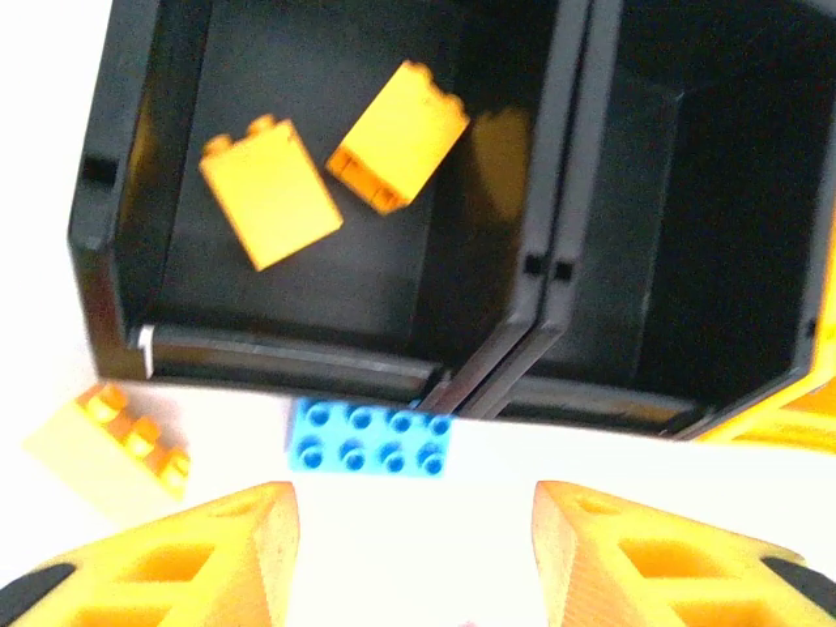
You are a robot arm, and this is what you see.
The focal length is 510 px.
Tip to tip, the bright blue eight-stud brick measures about 6.4 centimetres.
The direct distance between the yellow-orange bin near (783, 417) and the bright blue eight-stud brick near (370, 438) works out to 18.8 centimetres.
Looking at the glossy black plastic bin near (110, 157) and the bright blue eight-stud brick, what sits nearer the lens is the glossy black plastic bin.
